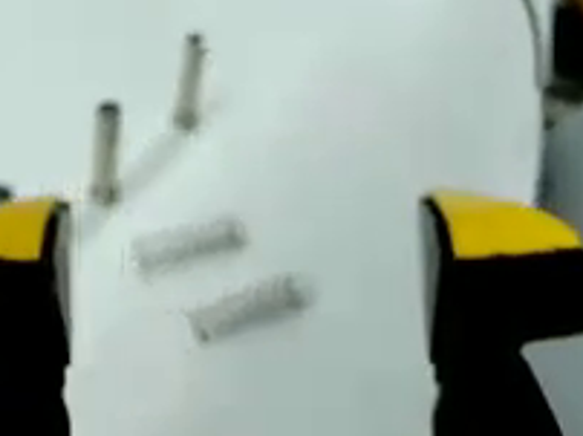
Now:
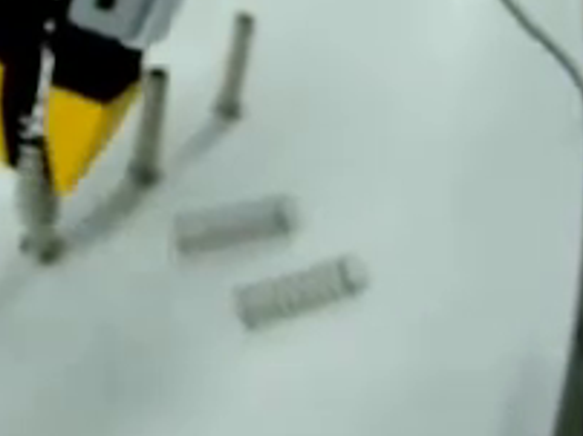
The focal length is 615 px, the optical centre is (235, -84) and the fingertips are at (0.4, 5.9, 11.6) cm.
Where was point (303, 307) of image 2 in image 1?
[253, 323]
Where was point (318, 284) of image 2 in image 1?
[267, 301]
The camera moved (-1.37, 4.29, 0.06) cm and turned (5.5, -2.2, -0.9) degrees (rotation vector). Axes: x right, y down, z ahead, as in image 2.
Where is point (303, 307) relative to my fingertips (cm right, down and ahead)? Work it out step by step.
In image 1: (253, 323)
Lens distortion: too large to triangulate
Depth ~ 20.1 cm
Right of the camera ~ 2.6 cm
Down from the camera ~ 15.0 cm
From the fingertips = (right, down, depth) - fingertips = (2.6, 15.0, 20.1) - (0.4, 5.9, 11.6) = (2.2, 9.1, 8.5) cm
Between the fingers? no
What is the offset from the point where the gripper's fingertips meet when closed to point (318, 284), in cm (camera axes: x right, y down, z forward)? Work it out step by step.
In image 1: (267, 301)
Lens distortion: too large to triangulate
Depth ~ 21.4 cm
Right of the camera ~ 3.4 cm
Down from the camera ~ 14.8 cm
From the fingertips = (right, down, depth) - fingertips = (3.4, 14.8, 21.4) - (0.4, 5.9, 11.6) = (3.0, 8.9, 9.8) cm
Between the fingers? no
